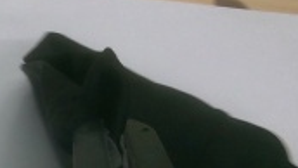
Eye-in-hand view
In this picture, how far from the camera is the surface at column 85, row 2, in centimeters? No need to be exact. ~26 centimetres
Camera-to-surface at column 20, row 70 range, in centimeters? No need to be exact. ~20 centimetres
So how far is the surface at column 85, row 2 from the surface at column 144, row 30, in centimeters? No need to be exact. ~5 centimetres
